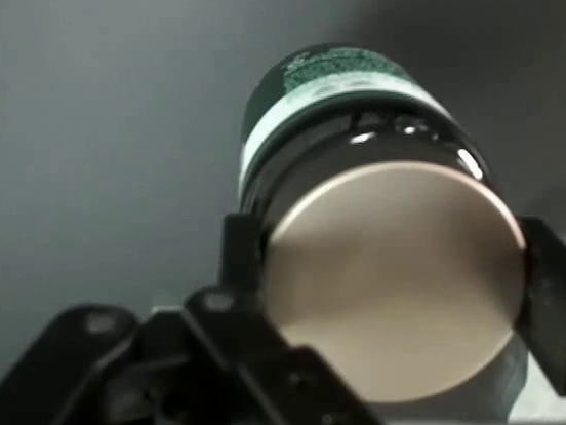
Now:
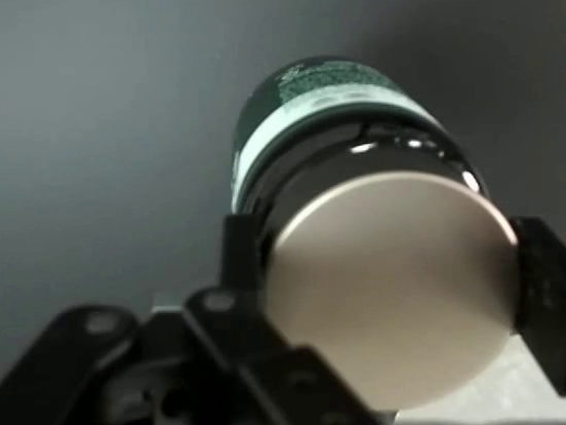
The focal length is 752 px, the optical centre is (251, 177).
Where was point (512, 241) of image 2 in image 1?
on the gripper
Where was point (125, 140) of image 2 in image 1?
[205, 82]
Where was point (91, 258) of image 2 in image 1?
[190, 207]
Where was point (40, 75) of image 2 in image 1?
[109, 29]
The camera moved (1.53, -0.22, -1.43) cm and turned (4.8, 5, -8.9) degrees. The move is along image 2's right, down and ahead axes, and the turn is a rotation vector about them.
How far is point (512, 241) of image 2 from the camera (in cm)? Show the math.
Same point in image 1: it moves with the camera, so can't triangulate
Depth by eye ≈ 15.3 cm
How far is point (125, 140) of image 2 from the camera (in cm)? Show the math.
Same point in image 1: (205, 82)
Lens distortion: small
Corrected for the turn = (205, 82) rotated by (-4.8, -5, 8.9) degrees = (150, 134)
Disparity in x = 150 - 125 = 25 px
Pixels from centre = 150 - 251 = -101 px
Depth = (focal length * move right - pixels from centre * move ahead) / disparity = (752 * 1.53 - (-101) * (-1.43)) / 25 = (1150.56 - 144.43) / 25 = 1006.13 / 25 = 40.2 cm
